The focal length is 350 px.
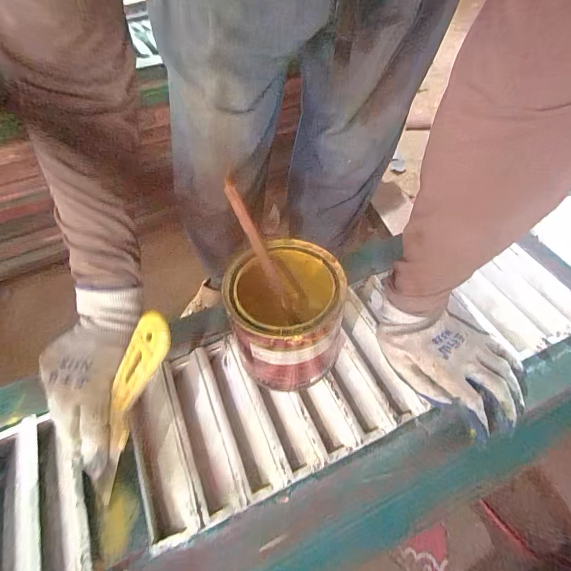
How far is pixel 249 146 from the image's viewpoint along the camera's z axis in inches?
21.93

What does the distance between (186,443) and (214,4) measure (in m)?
0.50

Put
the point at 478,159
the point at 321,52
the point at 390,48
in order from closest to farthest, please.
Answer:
1. the point at 478,159
2. the point at 390,48
3. the point at 321,52

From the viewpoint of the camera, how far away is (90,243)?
12.42 inches

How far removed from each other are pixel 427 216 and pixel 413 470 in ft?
0.80

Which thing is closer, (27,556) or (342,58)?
(27,556)

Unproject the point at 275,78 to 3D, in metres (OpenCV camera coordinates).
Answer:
(-0.015, -0.300, 0.510)

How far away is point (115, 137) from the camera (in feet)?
0.97

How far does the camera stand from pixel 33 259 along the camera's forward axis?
991mm

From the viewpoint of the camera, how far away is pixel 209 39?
1.466 ft

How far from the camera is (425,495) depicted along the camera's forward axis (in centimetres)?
34.9

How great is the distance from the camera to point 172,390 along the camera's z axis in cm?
38.5

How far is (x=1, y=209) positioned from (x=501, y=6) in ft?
3.63

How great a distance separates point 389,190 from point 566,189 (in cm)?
86.6

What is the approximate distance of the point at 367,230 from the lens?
3.512 ft

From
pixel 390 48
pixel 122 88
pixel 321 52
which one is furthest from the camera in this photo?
pixel 321 52

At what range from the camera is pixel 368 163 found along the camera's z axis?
61.2 centimetres

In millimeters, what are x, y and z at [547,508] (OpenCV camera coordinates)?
(477, 405, 640)

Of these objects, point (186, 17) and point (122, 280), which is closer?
point (122, 280)

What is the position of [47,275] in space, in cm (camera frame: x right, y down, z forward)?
(-68.4, -2.8, 101.0)

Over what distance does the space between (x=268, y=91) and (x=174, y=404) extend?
446 mm

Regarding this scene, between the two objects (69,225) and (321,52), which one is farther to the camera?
(321,52)

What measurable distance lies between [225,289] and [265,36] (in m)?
0.33
